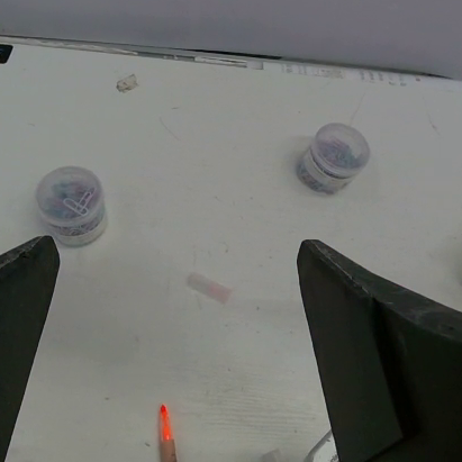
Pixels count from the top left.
claw tip to the orange pen distance:
10.1 inches
